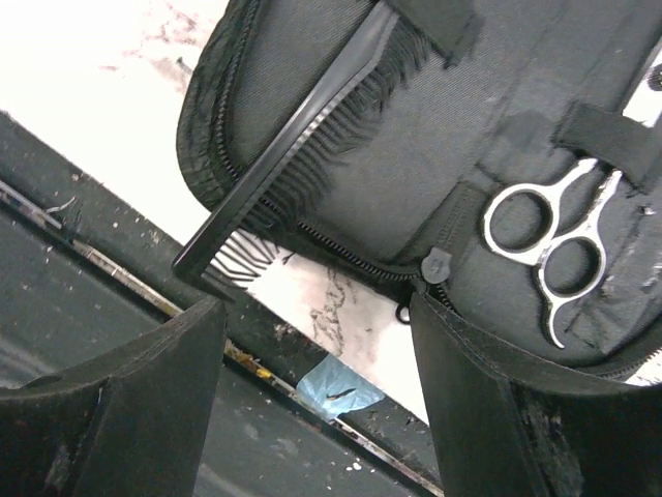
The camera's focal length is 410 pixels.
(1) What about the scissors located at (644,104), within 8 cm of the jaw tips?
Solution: no
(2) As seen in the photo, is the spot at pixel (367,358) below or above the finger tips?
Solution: below
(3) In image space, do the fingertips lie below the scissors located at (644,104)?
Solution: yes
